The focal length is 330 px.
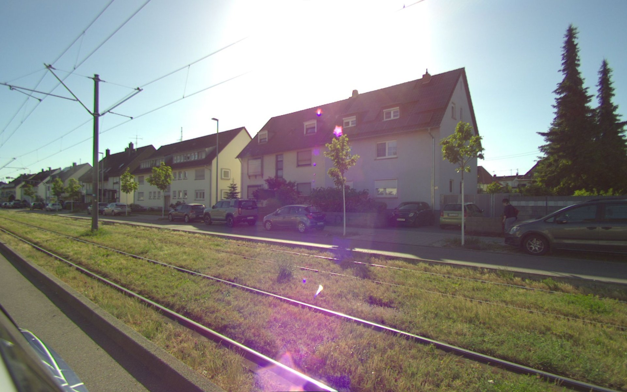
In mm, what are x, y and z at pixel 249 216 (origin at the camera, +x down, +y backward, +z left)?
(1315, -20870, 3784)

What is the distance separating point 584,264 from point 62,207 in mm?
77958

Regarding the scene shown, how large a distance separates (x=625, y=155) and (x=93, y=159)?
30741 mm

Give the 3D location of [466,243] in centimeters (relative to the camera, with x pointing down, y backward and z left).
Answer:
(173, -1202, -583)

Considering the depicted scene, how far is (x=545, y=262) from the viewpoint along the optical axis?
8380 mm

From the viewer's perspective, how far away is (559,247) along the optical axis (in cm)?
991

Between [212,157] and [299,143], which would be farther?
[212,157]

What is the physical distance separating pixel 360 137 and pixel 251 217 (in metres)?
10.5

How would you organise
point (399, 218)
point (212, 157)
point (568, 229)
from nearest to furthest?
point (568, 229) → point (399, 218) → point (212, 157)

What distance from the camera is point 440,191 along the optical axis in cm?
2209

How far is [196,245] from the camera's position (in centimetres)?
1125

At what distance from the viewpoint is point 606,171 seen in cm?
2081

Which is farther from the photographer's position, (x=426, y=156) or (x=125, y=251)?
(x=426, y=156)

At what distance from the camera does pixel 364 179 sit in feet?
84.8

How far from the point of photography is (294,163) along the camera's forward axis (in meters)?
31.1

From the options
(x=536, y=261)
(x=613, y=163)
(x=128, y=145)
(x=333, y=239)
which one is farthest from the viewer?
(x=128, y=145)

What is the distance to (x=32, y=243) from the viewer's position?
39.0ft

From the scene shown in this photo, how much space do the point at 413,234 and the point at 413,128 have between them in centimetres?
981

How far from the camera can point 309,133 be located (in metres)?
30.9

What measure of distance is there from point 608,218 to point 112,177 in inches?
2754

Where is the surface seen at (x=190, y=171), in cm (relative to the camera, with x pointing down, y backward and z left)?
(-301, -4421, 1609)

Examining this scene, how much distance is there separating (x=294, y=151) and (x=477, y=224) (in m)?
19.3

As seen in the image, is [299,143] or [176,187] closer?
[299,143]
